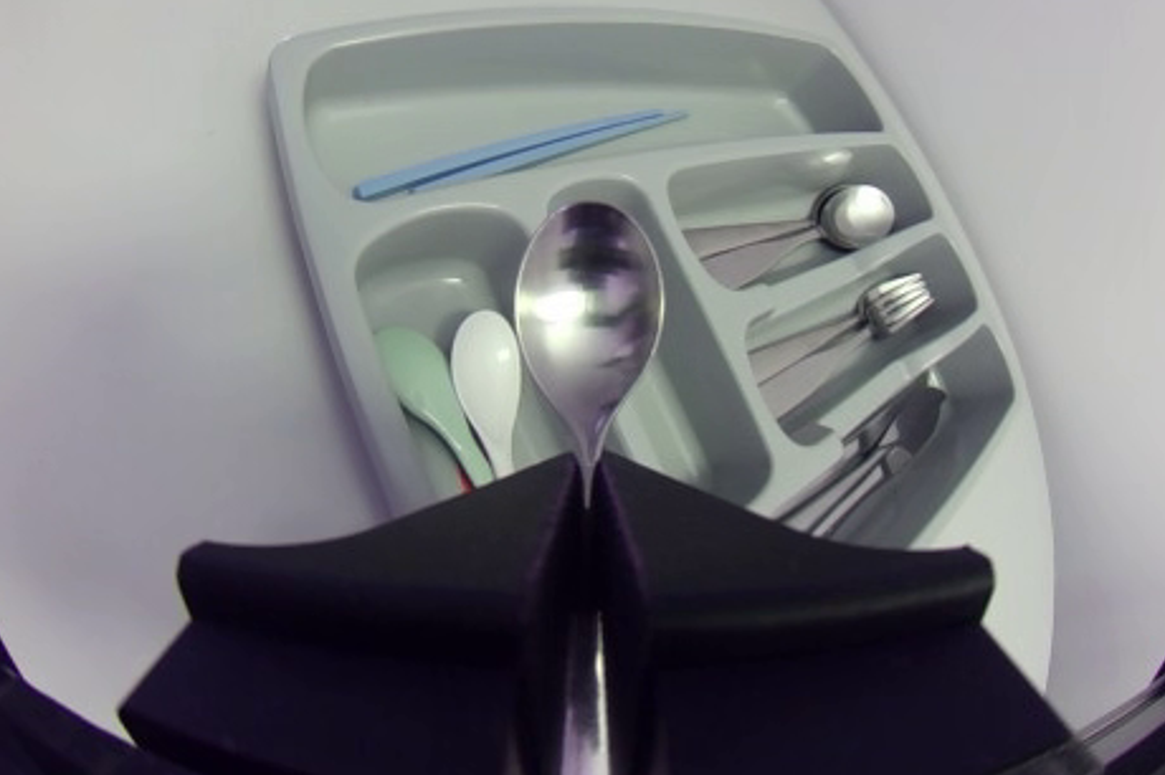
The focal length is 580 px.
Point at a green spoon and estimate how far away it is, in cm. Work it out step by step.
Location: (416, 381)
Edges: (399, 327), (459, 470)
Apparent span = sqrt((459 - 399)**2 + (470 - 327)**2) = 155 px
True span ~ 5.0 cm
Distance from the camera = focal length * true span / apparent span = 580 * 5.0 / 155 = 18.7 cm
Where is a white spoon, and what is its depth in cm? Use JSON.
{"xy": [484, 368], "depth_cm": 18.9}
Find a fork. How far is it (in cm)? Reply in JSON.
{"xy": [892, 300], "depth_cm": 32.3}
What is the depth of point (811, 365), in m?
0.277
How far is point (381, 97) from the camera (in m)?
0.214
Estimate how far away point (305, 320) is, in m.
0.175
